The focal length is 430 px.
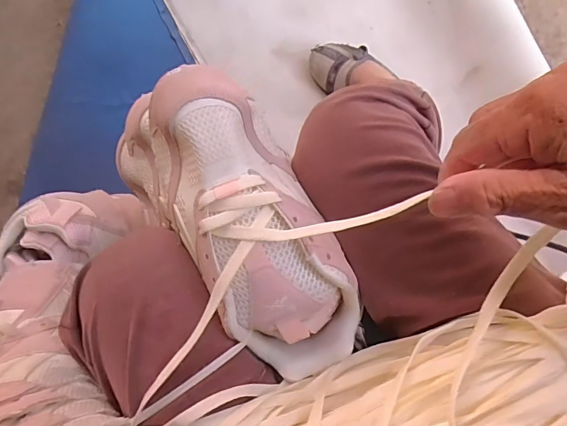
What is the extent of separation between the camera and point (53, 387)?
30.5 cm

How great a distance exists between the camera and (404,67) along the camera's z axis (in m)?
0.763

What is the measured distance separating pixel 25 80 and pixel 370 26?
645 millimetres

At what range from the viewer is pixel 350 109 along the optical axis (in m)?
0.304

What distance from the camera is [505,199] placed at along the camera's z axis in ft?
0.607

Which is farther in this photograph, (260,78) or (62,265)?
(260,78)

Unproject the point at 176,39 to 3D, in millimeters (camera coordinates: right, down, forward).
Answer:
(-192, -312, 769)

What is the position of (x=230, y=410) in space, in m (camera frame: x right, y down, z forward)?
(-0.035, 0.130, 0.280)

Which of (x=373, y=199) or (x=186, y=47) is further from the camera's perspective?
(x=186, y=47)

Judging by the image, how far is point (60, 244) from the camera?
0.427 m

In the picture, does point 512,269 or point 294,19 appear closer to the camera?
point 512,269

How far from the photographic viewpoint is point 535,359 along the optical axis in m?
0.248

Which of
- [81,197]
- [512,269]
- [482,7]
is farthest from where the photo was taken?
[482,7]

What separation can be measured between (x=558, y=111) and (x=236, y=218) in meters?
0.177

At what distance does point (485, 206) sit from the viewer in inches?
7.49

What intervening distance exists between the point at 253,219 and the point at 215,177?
36 millimetres

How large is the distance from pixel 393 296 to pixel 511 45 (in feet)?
2.008

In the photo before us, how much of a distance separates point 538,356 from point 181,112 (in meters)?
0.259

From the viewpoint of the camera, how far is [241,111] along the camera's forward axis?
28.3 centimetres

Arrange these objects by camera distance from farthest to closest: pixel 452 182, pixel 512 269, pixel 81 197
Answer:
pixel 81 197
pixel 512 269
pixel 452 182

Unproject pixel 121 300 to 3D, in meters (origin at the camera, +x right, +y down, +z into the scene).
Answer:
(-0.107, 0.058, 0.284)

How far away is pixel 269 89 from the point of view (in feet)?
2.464

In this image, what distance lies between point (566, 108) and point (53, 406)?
335 mm
